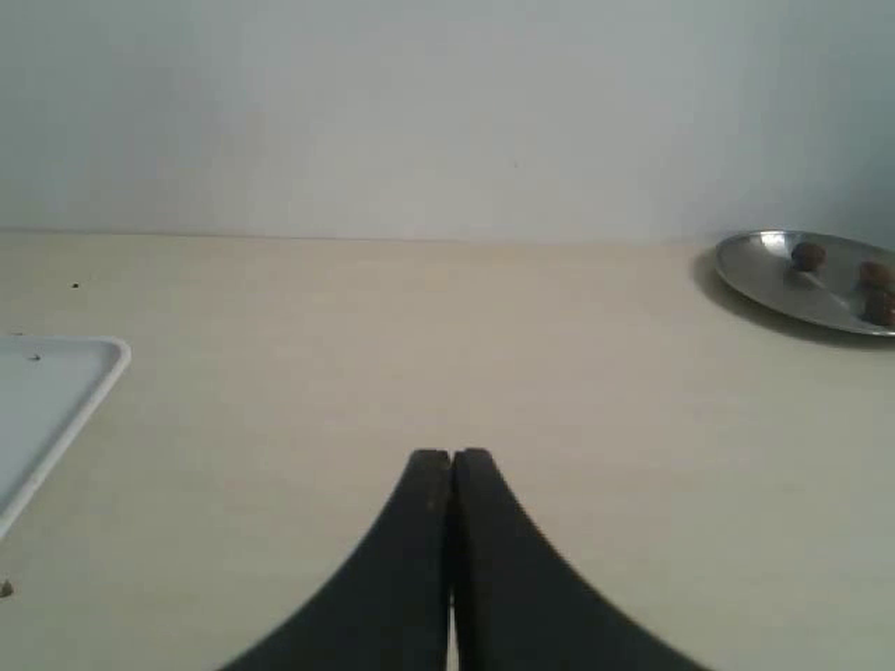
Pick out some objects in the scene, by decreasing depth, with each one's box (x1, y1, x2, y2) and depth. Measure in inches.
1. round metal plate: [716, 231, 895, 337]; 25.9 in
2. small brown ball: [792, 242, 826, 271]; 25.7 in
3. small brown ball: [859, 261, 892, 289]; 24.3 in
4. small brown ball: [863, 289, 895, 327]; 22.8 in
5. white tray: [0, 336, 130, 540]; 18.0 in

